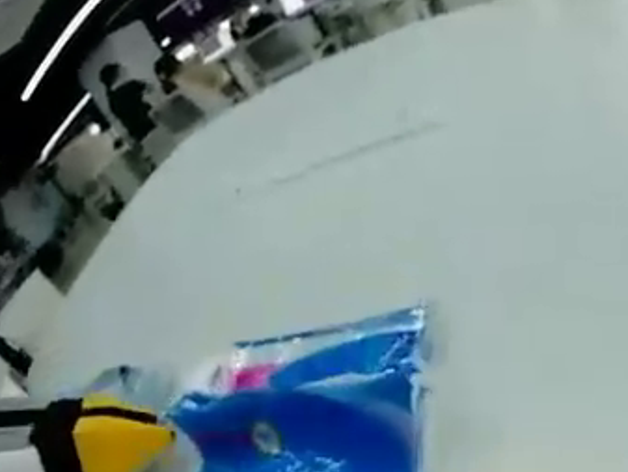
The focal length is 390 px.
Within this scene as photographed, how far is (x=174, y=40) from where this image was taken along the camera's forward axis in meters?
3.11

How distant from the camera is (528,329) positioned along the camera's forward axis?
0.463 ft

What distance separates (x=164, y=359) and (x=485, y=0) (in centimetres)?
303.4

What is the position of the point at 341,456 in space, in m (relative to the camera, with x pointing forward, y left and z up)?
(0.136, -0.008, -0.084)

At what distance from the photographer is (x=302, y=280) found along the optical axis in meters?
0.25

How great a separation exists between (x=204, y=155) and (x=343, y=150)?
454mm

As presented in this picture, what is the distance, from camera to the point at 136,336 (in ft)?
1.13

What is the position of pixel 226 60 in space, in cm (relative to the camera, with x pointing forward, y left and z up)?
(272.0, 70.5, 131.0)

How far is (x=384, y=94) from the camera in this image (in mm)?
457

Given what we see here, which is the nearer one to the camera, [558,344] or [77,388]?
[558,344]

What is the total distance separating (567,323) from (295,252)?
0.19 m

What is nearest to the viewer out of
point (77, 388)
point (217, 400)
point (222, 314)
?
point (217, 400)

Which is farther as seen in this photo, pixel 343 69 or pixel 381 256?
pixel 343 69

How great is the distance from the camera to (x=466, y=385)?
139mm

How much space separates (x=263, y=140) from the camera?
57.2 cm

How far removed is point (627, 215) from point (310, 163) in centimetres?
29.9

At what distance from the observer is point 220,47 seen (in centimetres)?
312.5

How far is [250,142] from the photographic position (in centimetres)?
60.3

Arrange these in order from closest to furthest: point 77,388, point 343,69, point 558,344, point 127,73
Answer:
point 558,344 → point 77,388 → point 343,69 → point 127,73

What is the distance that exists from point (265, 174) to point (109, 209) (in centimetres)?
420.9

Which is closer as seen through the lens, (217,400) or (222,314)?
(217,400)

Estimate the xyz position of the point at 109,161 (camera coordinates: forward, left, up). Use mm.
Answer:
(3614, 2117, 811)

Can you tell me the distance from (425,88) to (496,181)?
0.23 m
